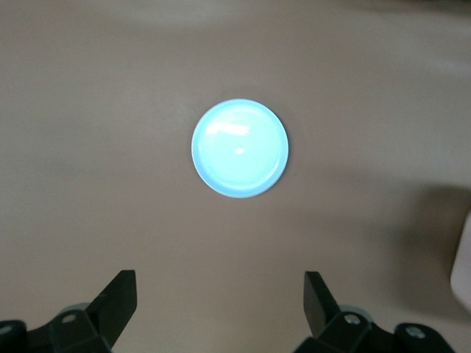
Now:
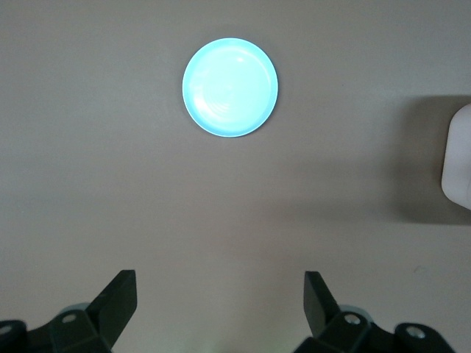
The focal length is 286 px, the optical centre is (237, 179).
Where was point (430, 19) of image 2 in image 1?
[456, 108]
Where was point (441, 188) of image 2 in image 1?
[450, 284]
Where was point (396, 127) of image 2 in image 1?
[407, 211]
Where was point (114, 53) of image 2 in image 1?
[132, 97]
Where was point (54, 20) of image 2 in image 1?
[81, 59]
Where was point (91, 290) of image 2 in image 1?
hidden
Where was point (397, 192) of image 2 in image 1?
[399, 278]
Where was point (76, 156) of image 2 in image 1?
[82, 189]
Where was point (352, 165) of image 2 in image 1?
[356, 242]
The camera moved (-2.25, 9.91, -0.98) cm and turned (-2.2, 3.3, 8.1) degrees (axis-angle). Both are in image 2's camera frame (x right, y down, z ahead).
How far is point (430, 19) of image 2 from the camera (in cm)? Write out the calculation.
Same point in image 1: (456, 108)
Lens distortion: small
Without the rotation = (456, 108) rotated by (2.2, -3.3, -8.1) degrees = (421, 71)
Shift in y = 71 - 19 = 52 px
Pixels from centre = 71 - 179 = -108 px
Depth = (focal length · move down - pixels from centre · move ahead) / shift = (286 · 9.91 - (-108) · (-0.98)) / 52 = (2834.26 - 105.84) / 52 = 2728.42 / 52 = 52.5 cm
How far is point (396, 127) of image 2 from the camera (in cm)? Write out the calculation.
Same point in image 1: (407, 211)
Lens distortion: small
Without the rotation = (407, 211) rotated by (2.2, -3.3, -8.1) degrees = (387, 177)
Shift in y = 177 - 127 = 50 px
Pixels from centre = 177 - 179 = -2 px
Depth = (focal length · move down - pixels from centre · move ahead) / shift = (286 · 9.91 - (-2) · (-0.98)) / 50 = (2834.26 - 1.96) / 50 = 2832.3 / 50 = 56.6 cm
